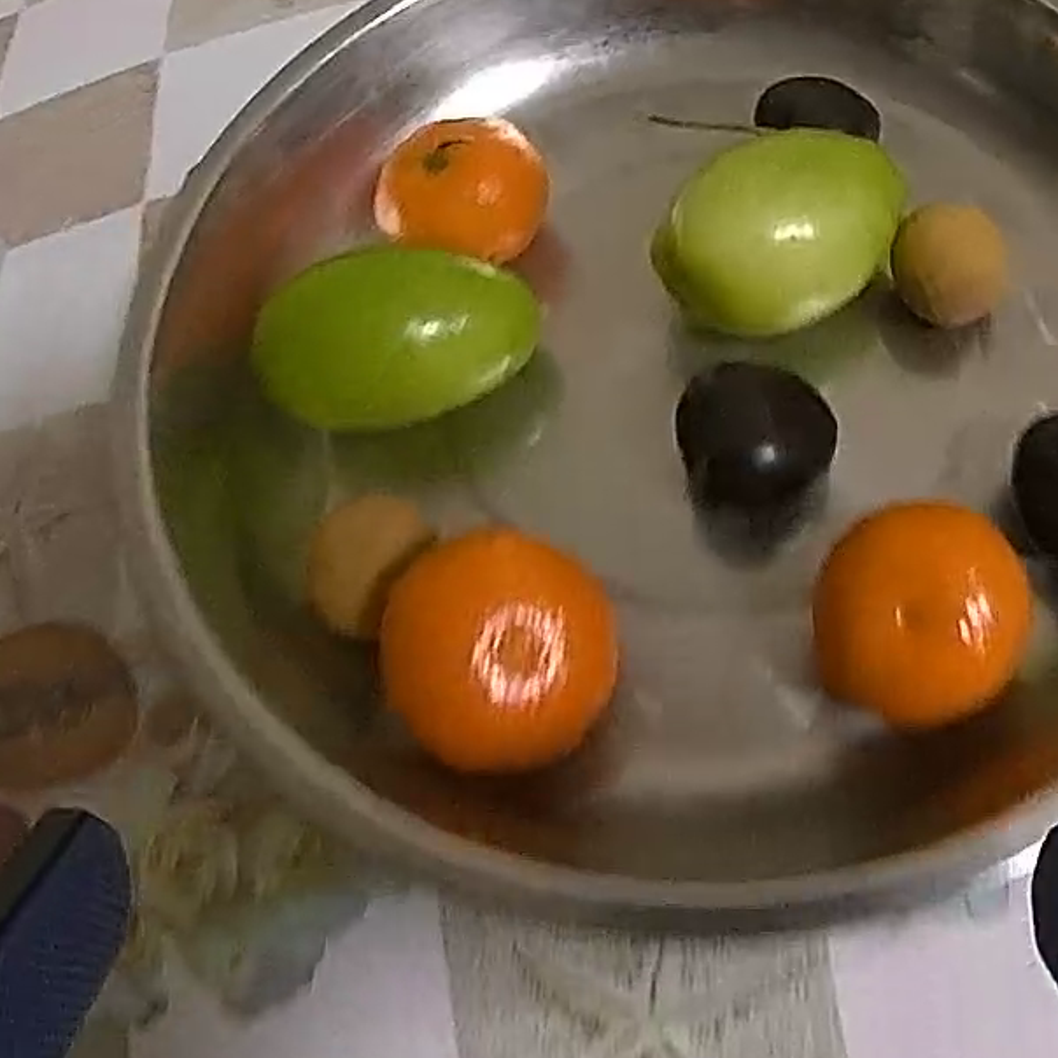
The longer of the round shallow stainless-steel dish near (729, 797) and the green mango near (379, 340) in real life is the round shallow stainless-steel dish.
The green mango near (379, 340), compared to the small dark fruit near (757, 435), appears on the left side in the image.
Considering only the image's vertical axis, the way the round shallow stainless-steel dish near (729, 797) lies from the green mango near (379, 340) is down.
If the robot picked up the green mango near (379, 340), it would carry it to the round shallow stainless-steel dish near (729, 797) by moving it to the right in the frame.
